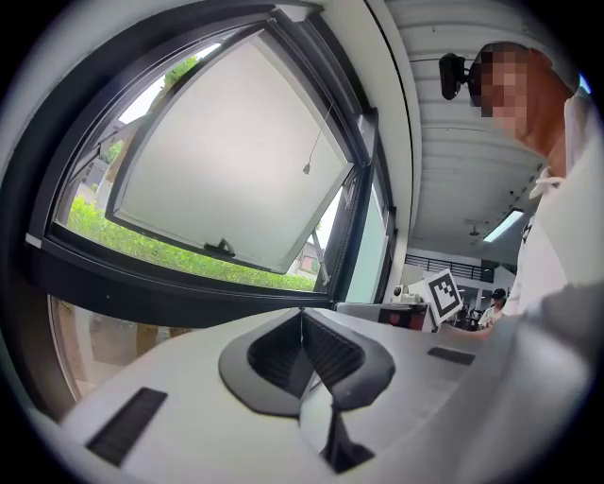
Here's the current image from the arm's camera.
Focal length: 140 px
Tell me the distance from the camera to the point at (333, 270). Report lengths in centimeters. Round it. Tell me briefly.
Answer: The camera is 64 centimeters from the point at (333, 270).
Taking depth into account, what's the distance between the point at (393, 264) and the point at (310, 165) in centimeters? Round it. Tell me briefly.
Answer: It comes to 303 centimeters.
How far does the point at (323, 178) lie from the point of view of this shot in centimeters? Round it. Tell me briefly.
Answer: The point at (323, 178) sits about 73 centimeters away.
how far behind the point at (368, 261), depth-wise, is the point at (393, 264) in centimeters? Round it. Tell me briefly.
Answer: The point at (393, 264) is farther by 136 centimeters.
